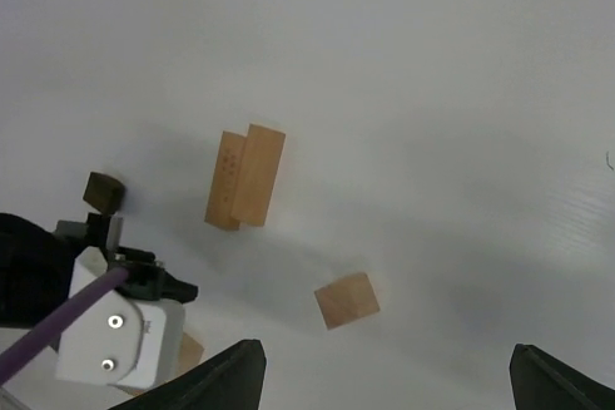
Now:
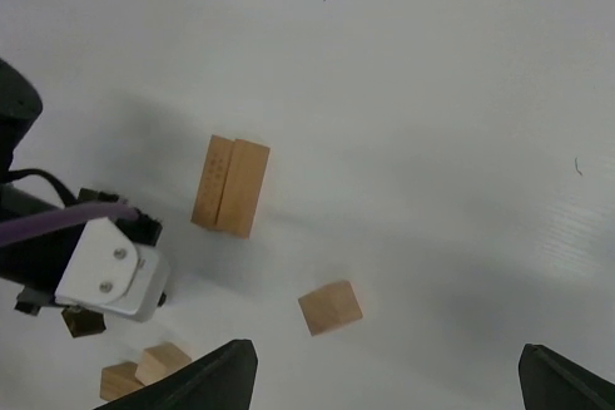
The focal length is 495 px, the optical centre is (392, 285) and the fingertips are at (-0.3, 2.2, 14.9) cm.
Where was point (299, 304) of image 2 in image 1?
[316, 296]
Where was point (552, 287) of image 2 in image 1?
[574, 283]
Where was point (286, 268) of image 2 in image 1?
[302, 260]
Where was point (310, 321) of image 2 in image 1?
[326, 315]
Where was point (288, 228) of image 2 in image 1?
[304, 219]
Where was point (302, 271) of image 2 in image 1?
[318, 262]
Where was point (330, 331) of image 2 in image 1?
[346, 325]
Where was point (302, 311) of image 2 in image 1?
[318, 304]
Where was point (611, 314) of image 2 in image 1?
out of view
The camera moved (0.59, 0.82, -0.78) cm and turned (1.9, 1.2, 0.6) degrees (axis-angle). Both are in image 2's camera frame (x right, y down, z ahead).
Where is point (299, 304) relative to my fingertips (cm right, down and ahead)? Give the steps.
Match in image 1: (316, 296)
Lens distortion: small, but the shift is too small to rely on once the turn is undone
Depth: about 35.4 cm
Right of the camera = (x - centre x) * depth / focal length = (299 - 392) * 35.4 / 495 = -6.7 cm
Down from the camera = (y - centre y) * depth / focal length = (304 - 285) * 35.4 / 495 = 1.4 cm
From the fingertips = (right, down, depth) - fingertips = (-6.7, 1.4, 35.4) - (-0.3, 2.2, 14.9) = (-6.4, -0.8, 20.5) cm
Would closing now pinch that exact spot? no
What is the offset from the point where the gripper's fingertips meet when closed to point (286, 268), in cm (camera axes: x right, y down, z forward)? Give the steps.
Match in image 1: (302, 260)
Lens distortion: small
Corrected for the turn = (302, 260) rotated by (-1.9, -1.2, -0.6) degrees = (291, 277)
Shift in y = 277 - 268 = 9 px, too small to triangulate
Depth: about 39.0 cm
Right of the camera = (x - centre x) * depth / focal length = (286 - 392) * 39.0 / 495 = -8.4 cm
Down from the camera = (y - centre y) * depth / focal length = (268 - 285) * 39.0 / 495 = -1.3 cm
From the fingertips = (right, down, depth) - fingertips = (-8.4, -1.3, 39.0) - (-0.3, 2.2, 14.9) = (-8.1, -3.5, 24.1) cm
Would closing now pinch that exact spot? no
